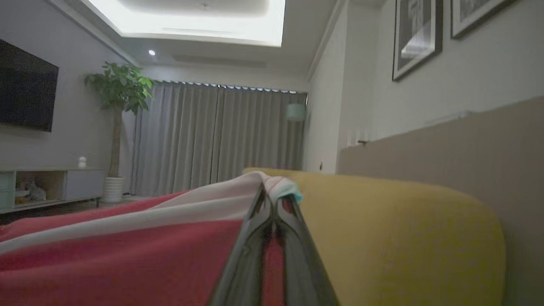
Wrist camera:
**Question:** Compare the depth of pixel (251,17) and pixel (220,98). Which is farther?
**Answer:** Pixel (220,98)

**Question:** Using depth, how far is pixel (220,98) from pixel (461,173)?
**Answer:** Approximately 11.9 ft

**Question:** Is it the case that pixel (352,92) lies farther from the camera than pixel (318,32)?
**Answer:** No

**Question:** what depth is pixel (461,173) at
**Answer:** Approximately 2.0 ft

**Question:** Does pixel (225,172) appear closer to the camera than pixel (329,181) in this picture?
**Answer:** No

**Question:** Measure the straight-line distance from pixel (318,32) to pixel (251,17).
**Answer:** Approximately 2.8 ft

